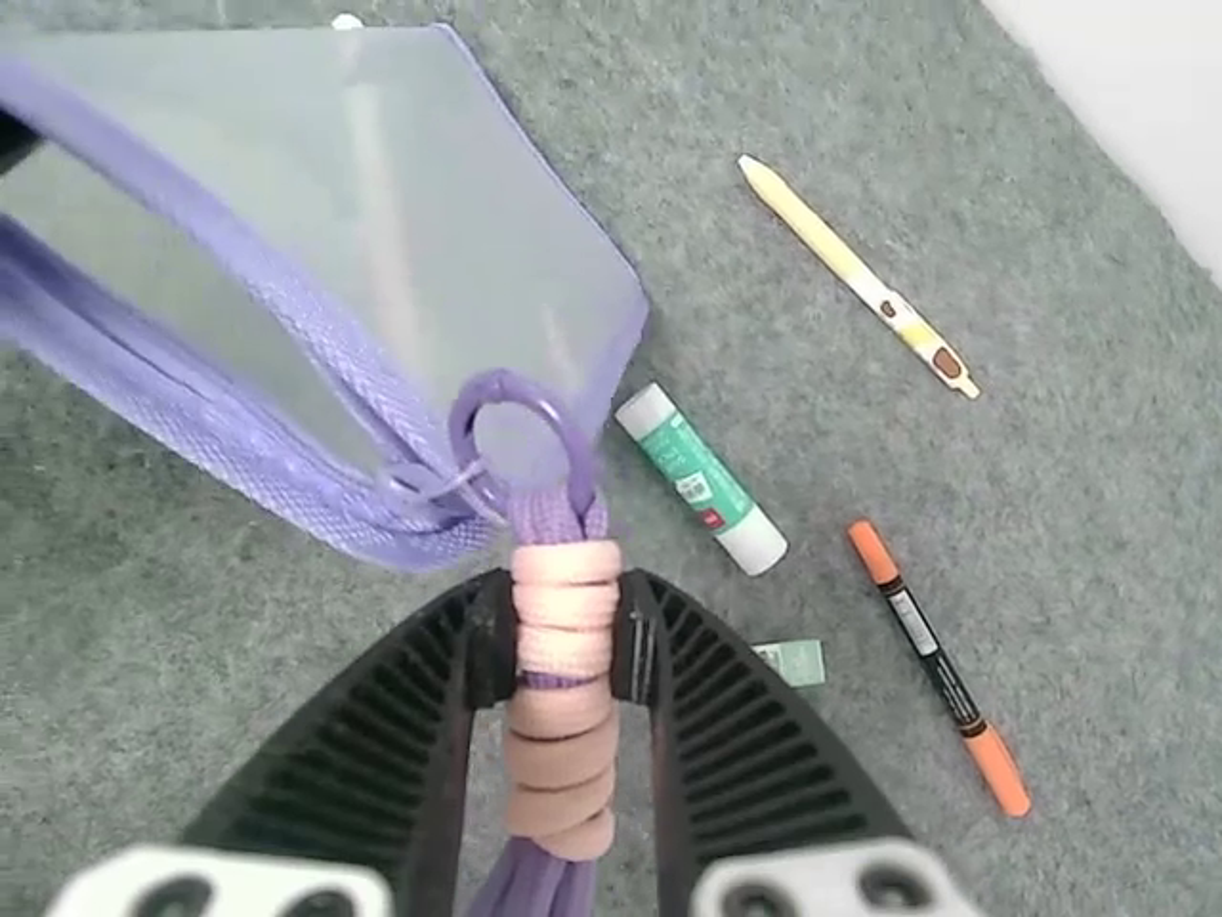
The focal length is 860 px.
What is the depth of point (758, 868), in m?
0.077
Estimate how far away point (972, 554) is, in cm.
36.8
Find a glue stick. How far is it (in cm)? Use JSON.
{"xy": [697, 476], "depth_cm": 31.5}
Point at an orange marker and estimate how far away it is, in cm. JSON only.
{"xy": [938, 669], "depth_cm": 34.4}
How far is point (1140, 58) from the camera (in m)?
0.386
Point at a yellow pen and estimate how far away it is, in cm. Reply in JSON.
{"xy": [860, 276], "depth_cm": 36.1}
